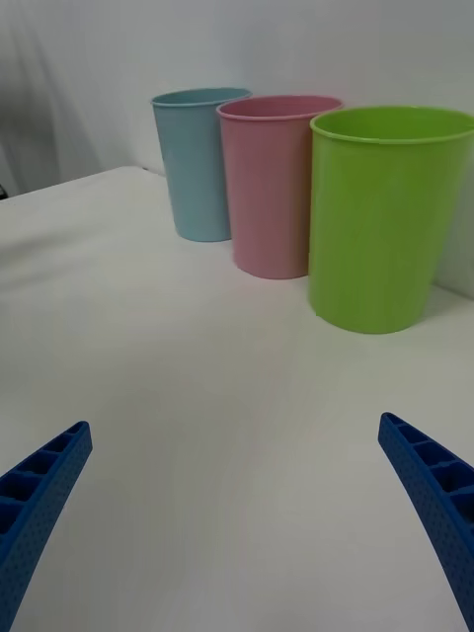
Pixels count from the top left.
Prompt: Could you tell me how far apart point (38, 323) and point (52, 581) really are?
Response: 34.2 cm

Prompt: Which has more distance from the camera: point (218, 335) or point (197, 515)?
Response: Point (218, 335)

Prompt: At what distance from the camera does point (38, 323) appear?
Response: 53.1 cm

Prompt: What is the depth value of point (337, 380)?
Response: 41.3 cm

